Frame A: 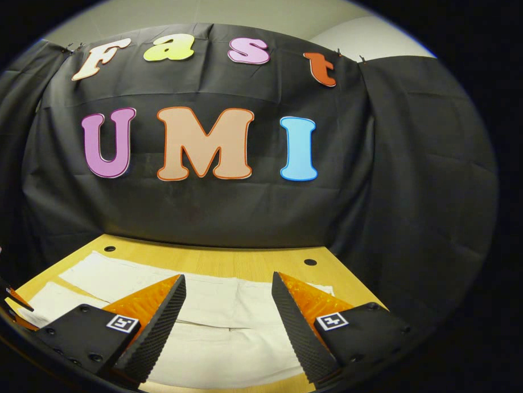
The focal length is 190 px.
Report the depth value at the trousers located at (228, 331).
Roughly 29.1 centimetres.
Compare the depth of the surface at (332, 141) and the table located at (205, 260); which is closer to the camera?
The nearer one is the table located at (205, 260).
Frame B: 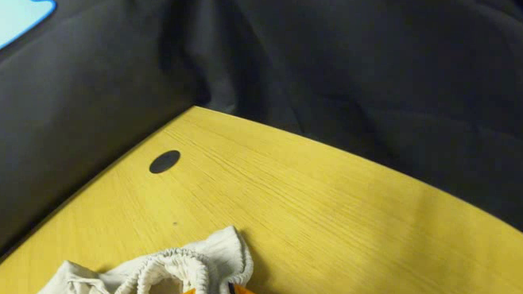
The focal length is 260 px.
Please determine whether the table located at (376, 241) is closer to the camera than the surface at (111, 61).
yep
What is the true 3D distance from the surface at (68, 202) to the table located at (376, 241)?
Roughly 45.1 centimetres in a straight line.
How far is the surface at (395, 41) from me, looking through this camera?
Approximately 35.7 centimetres.
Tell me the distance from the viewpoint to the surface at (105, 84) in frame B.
Approximately 34.4 centimetres.
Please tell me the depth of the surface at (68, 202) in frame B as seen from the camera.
Maybe 33.2 centimetres.
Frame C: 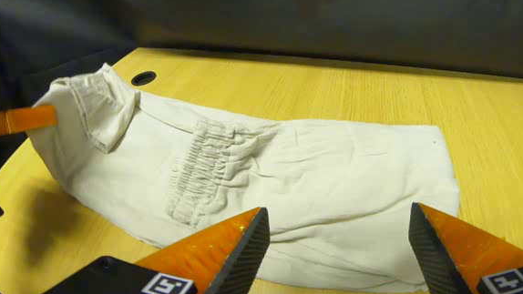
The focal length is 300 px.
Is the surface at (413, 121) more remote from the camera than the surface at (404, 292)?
yep
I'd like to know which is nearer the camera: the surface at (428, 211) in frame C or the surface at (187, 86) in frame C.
The surface at (428, 211) in frame C is nearer.
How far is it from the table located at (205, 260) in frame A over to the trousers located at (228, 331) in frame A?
I'd say 33.0 centimetres.
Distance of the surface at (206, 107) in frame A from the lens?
Roughly 52.5 centimetres from the viewpoint.
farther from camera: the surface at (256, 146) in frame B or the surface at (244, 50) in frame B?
The surface at (244, 50) in frame B is the farther one.
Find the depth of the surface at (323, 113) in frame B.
The camera is 55.6 centimetres from the surface at (323, 113) in frame B.
